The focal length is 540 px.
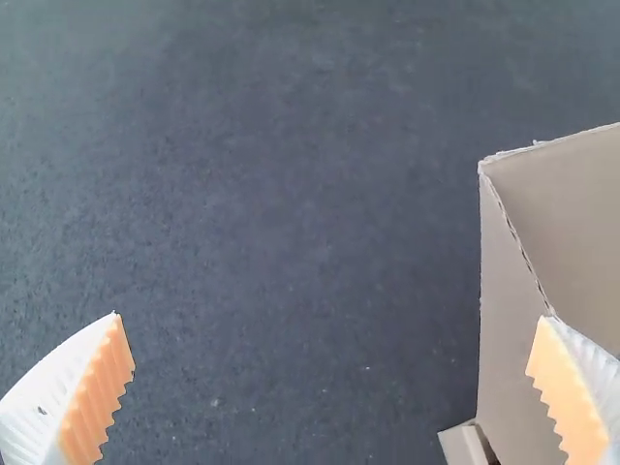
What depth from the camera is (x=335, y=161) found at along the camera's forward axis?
1.226 ft

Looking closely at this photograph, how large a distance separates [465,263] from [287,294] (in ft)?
0.381

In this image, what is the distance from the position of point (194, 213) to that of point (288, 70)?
0.143m

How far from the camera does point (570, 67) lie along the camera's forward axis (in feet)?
1.356

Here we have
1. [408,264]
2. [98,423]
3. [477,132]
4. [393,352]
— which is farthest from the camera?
[477,132]

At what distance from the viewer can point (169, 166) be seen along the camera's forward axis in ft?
1.237

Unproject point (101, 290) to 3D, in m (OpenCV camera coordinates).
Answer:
(-0.161, 0.033, 0.337)

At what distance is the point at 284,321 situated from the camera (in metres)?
0.326

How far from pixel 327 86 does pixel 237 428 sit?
0.855ft

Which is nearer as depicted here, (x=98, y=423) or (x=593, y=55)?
(x=98, y=423)

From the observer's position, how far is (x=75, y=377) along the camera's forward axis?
0.098 m

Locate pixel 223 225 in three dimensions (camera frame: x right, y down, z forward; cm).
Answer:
(-7.5, -1.1, 35.5)

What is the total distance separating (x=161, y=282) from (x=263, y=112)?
150mm

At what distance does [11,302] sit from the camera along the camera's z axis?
33.4 cm

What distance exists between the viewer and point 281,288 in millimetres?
336

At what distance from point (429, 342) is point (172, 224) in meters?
0.189

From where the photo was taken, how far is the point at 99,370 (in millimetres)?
106

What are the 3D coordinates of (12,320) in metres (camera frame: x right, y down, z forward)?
(-0.243, 0.059, 0.328)

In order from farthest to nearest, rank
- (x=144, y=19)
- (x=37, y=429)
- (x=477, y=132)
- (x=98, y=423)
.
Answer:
(x=144, y=19), (x=477, y=132), (x=98, y=423), (x=37, y=429)

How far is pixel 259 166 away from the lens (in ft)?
1.227

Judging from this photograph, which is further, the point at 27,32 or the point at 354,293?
the point at 27,32

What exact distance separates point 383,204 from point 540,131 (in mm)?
144

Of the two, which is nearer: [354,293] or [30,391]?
[30,391]
